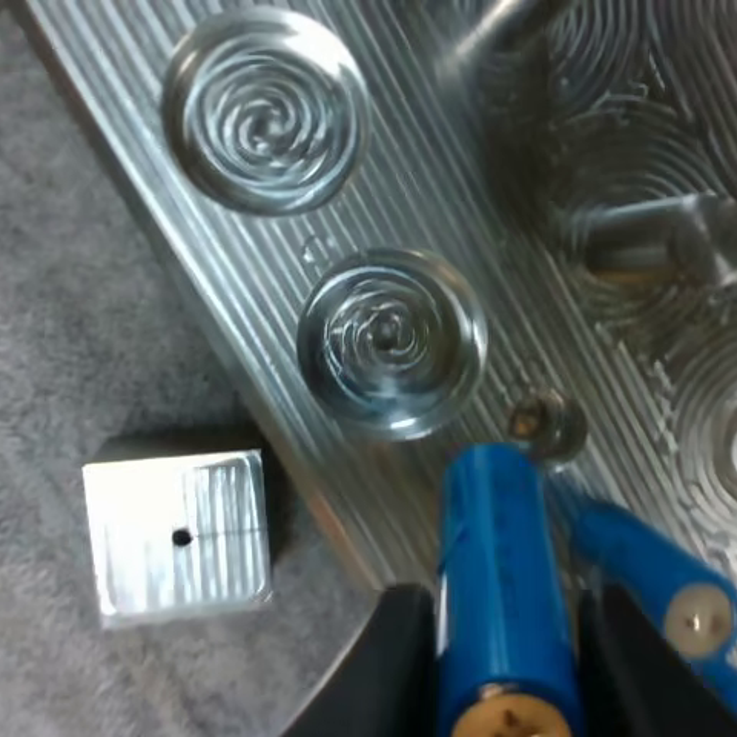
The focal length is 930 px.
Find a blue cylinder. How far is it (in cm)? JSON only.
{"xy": [504, 641], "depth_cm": 9.3}
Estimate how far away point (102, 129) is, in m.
0.184
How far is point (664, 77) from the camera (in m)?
0.204
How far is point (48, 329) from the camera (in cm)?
23.8
